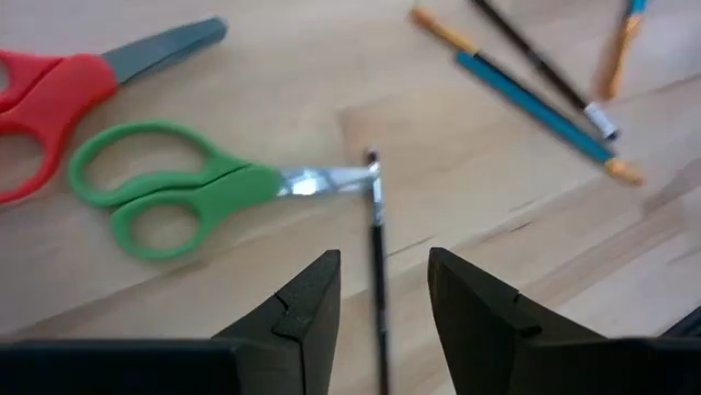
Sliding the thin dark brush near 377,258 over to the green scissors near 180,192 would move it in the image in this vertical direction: up.
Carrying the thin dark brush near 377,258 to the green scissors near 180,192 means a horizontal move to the left in the frame.
